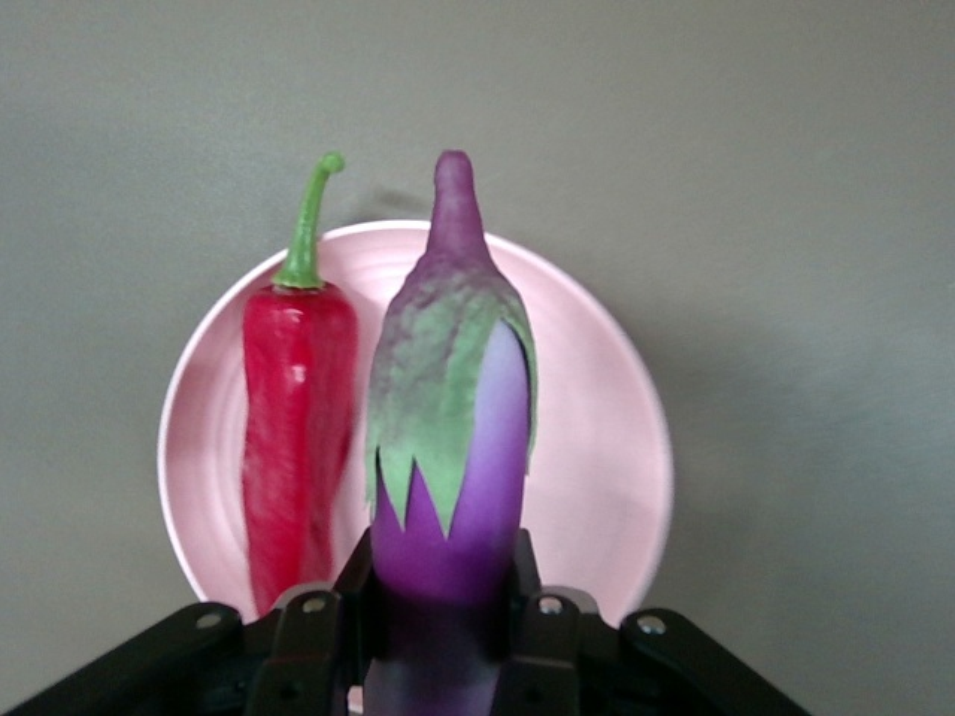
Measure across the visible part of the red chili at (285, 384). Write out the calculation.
Physical size ~ 3.9 cm
Endpoints: (245, 384), (354, 384)
Size in the image = 354 - 245 = 109 px
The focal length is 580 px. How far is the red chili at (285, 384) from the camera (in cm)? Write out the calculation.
Depth = focal length * physical size / size in the image = 580 * 3.9 / 109 = 20.8 cm
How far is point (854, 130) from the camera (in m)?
0.221
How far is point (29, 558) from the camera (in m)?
0.267
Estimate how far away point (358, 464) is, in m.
0.239
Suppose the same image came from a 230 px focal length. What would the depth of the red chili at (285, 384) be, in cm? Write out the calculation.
Depth = focal length * physical size / size in the image = 230 * 3.9 / 109 = 8.2 cm
